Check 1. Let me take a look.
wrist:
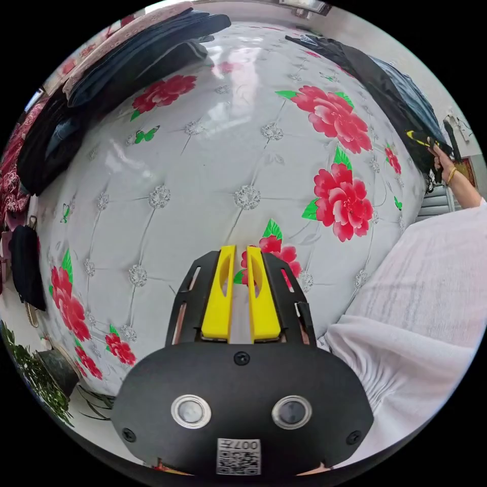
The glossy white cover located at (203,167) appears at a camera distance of 15.9cm.
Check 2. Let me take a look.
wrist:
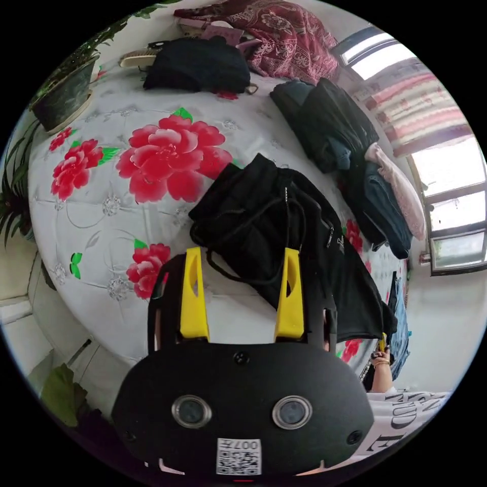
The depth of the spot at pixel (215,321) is 18.1cm.
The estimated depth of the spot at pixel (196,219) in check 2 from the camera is 17.9cm.
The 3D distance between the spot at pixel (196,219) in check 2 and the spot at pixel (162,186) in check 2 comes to 7.0cm.
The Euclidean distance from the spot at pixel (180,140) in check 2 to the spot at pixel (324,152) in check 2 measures 31.9cm.
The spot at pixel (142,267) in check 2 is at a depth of 15.0cm.
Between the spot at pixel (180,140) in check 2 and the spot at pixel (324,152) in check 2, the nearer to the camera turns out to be the spot at pixel (180,140) in check 2.
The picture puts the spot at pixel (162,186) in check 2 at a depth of 16.9cm.
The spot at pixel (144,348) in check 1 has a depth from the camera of 15.1cm.
